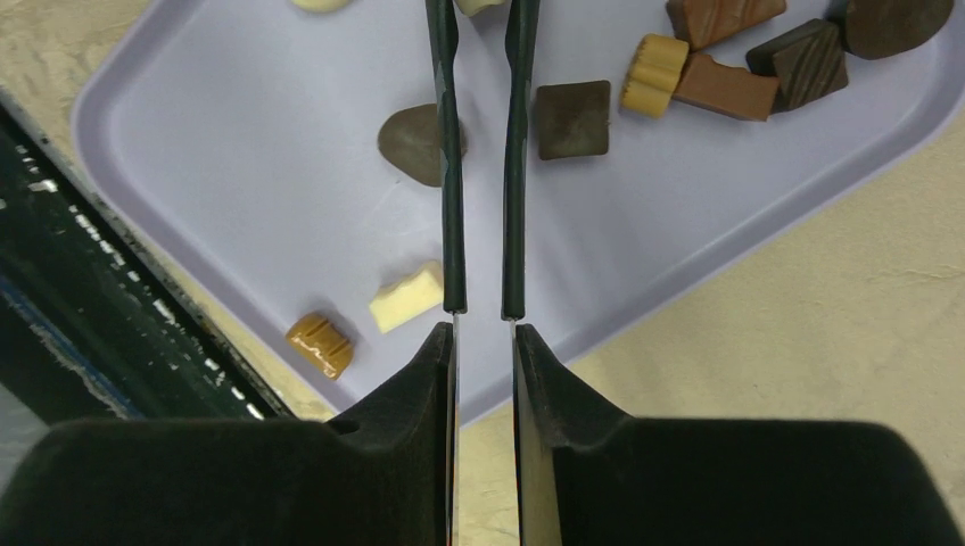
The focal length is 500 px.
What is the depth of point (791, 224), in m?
0.202
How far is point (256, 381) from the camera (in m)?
0.265
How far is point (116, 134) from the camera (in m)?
0.211
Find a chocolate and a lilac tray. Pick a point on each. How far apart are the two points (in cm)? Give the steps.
Chocolate: pixel (802, 57), depth ≈ 17.3 cm
Lilac tray: pixel (239, 99), depth ≈ 20.2 cm
Offset across the image ≈ 21.4 cm
Depth offset = 20.2 - 17.3 = 2.9 cm
Straight-line distance = √(offset across the image² + depth offset²) = √(21.4² + 2.9²) = 21.6 cm
